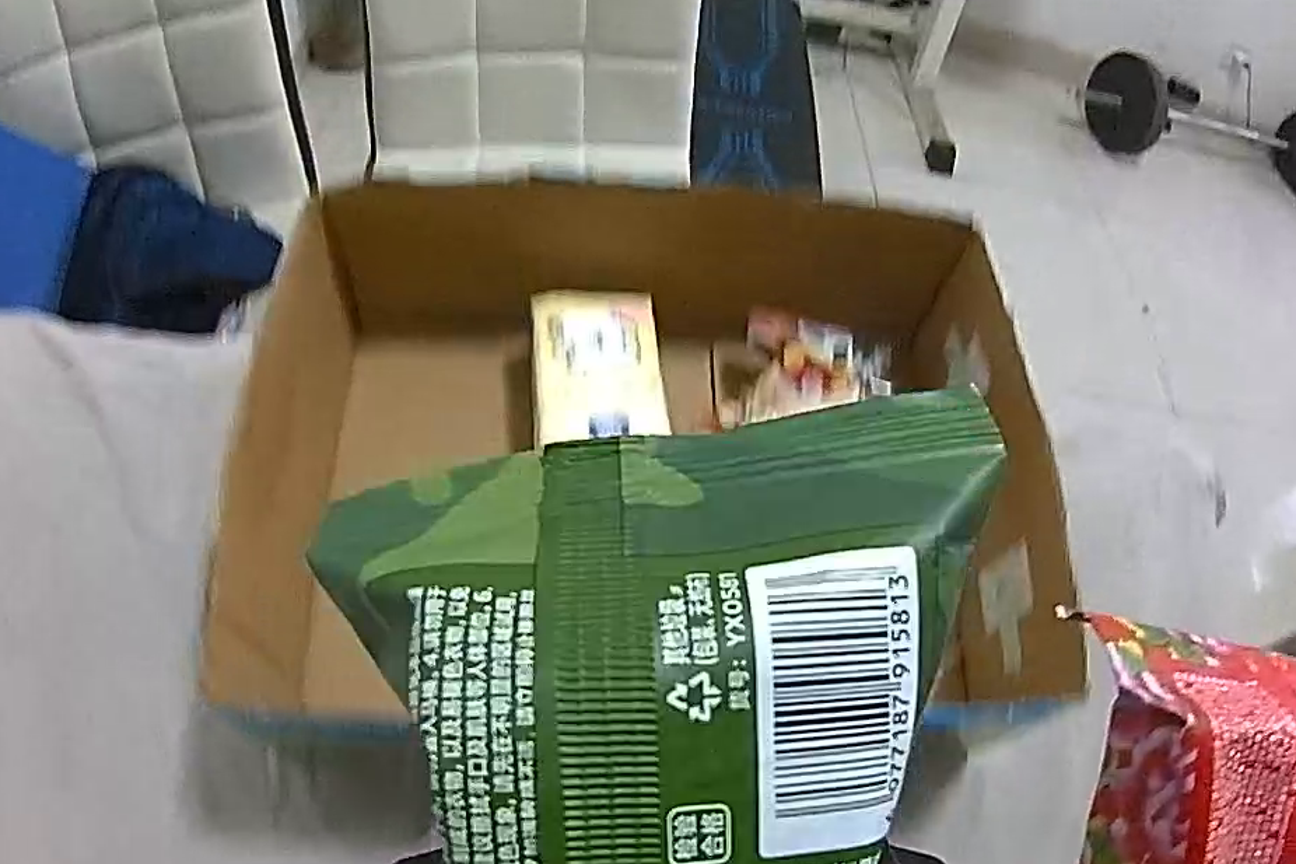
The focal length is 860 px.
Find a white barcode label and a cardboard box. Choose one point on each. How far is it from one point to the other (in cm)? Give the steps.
White barcode label: pixel (837, 618), depth: about 7.7 cm
Cardboard box: pixel (393, 339), depth: about 45.2 cm
Offset across the image: about 20.6 cm
Depth offset = 45.2 - 7.7 = 37.5 cm
Total distance = sqrt(offset across the image^2 + depth offset^2) = sqrt(20.6^2 + 37.5^2) = 42.8 cm
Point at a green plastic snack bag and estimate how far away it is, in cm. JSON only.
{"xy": [666, 663], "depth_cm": 7.6}
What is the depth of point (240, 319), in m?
0.816
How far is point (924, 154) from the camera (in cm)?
172.4
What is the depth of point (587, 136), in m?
0.981
